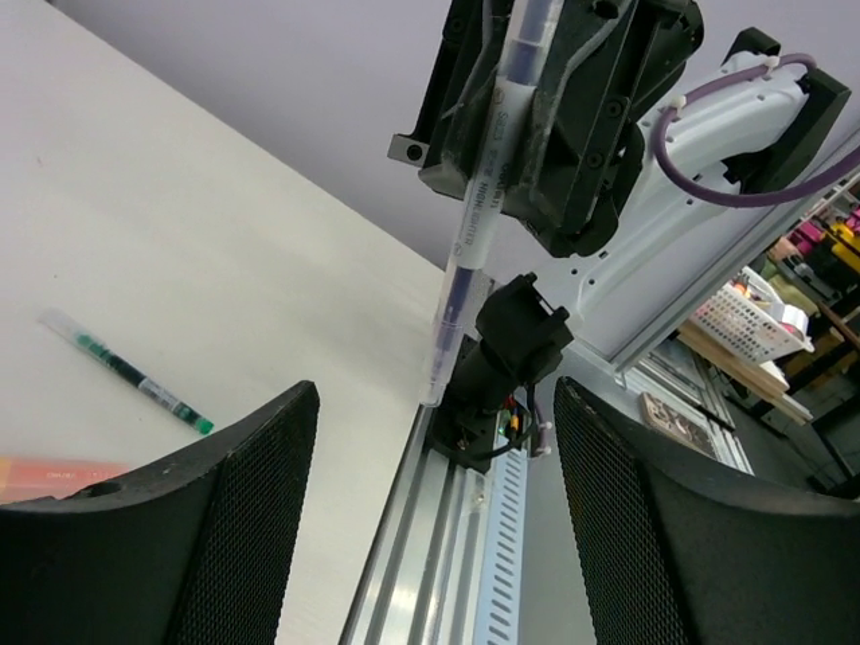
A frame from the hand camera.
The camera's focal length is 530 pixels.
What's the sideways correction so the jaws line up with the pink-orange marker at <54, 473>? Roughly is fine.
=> Left: 22 cm
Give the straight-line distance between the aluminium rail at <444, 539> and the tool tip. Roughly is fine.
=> 33 cm
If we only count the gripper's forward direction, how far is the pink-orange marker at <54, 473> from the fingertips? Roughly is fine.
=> 4 cm
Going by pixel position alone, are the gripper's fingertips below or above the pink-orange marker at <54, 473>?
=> Above
